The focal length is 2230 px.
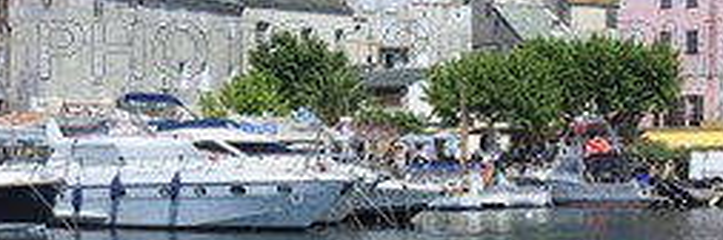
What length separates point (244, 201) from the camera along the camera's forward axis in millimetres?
61045

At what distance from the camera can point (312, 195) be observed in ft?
200

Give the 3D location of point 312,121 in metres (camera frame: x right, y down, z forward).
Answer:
(-1.62, 0.05, 74.50)

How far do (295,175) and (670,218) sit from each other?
21.3m

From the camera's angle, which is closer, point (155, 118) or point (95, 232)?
point (95, 232)

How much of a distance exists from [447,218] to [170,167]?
50.1ft

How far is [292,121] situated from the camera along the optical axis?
239ft

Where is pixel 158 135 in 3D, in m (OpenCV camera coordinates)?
(-5.78, 0.45, 63.46)

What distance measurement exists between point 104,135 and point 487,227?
12.4m

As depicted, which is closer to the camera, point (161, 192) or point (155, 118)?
point (161, 192)

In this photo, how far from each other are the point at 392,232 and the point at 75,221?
29.6 ft

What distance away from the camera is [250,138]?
6423 centimetres

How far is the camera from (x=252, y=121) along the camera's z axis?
6859 centimetres

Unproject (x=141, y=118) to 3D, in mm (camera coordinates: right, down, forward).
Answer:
(-6815, -43, 69020)

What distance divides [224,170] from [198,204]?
118cm

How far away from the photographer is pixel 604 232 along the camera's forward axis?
65.9m

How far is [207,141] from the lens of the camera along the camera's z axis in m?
63.2

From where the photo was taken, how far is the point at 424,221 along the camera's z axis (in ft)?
238

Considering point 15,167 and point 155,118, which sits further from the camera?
point 155,118

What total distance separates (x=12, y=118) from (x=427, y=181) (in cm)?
1437

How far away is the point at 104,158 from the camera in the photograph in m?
63.8
